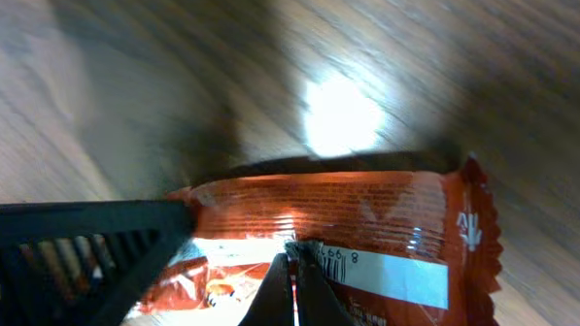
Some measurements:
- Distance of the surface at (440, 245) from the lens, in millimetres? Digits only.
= 81
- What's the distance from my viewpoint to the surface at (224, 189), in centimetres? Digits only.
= 11.4
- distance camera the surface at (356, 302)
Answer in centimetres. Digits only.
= 8.6
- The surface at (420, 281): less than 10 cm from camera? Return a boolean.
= true
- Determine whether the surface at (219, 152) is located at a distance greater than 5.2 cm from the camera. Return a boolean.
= true
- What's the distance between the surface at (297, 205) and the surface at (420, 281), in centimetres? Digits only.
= 4.0
